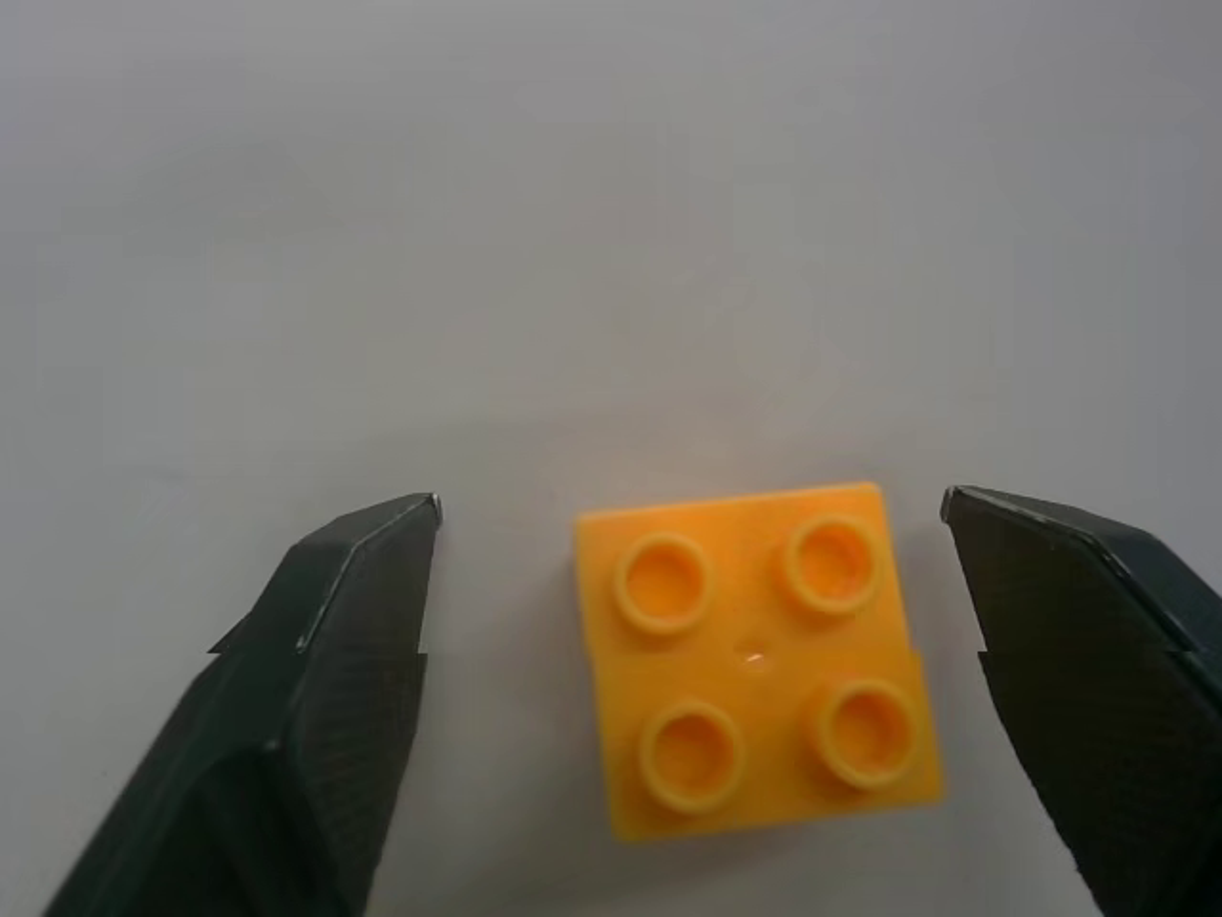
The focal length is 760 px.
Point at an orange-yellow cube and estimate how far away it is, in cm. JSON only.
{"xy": [760, 682], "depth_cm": 8.1}
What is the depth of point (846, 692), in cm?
7.9
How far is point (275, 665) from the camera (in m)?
0.06
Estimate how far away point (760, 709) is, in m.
0.08
